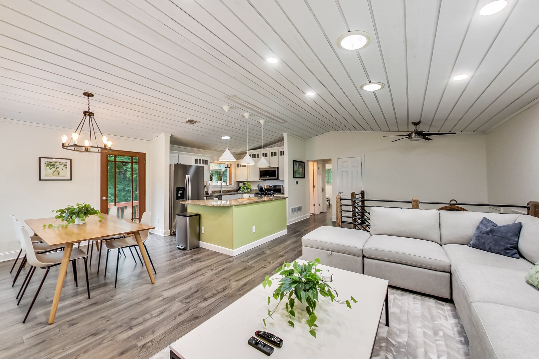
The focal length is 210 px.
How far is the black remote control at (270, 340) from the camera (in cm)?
111.8
